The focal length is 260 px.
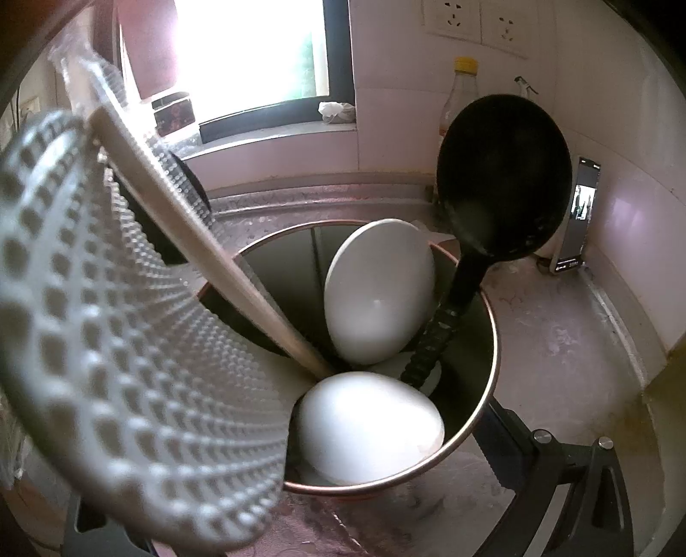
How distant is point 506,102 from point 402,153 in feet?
1.184

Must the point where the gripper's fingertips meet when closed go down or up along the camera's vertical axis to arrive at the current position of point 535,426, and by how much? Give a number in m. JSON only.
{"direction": "down", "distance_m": 0.065}

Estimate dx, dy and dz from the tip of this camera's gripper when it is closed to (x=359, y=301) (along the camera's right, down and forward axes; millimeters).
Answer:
(3, -36, -47)

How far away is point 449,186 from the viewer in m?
0.061

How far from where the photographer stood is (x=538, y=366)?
19.3 centimetres

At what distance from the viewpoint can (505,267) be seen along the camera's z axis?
0.291 metres

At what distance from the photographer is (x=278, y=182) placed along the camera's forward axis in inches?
15.47

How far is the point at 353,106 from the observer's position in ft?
1.152

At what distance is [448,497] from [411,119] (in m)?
0.437

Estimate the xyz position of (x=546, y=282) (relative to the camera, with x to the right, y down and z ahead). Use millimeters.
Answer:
(254, -22, 268)

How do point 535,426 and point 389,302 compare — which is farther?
point 535,426

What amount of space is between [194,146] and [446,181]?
508mm

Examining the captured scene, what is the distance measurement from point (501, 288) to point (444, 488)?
0.218 m

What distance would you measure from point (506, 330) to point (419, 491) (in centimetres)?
16.8

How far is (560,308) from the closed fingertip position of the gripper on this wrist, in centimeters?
27.3

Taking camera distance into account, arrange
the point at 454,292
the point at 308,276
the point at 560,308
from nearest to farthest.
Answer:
1. the point at 454,292
2. the point at 308,276
3. the point at 560,308

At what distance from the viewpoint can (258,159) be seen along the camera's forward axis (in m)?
0.365

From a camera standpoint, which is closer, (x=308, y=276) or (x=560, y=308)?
(x=308, y=276)

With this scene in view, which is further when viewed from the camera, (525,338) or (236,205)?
(236,205)

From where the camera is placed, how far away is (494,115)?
0.156 feet

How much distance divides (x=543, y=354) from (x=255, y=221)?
42.1cm

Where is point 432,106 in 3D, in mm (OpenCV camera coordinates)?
(124, -280, 296)

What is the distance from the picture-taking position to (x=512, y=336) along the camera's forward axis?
0.720ft

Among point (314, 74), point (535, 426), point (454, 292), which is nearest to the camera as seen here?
point (454, 292)

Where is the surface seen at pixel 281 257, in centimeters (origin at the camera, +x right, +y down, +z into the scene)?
(-2.4, -1.6, 9.6)

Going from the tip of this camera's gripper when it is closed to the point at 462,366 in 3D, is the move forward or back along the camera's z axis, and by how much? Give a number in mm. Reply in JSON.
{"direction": "back", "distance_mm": 47}

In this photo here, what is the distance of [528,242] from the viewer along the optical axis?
0.192 feet
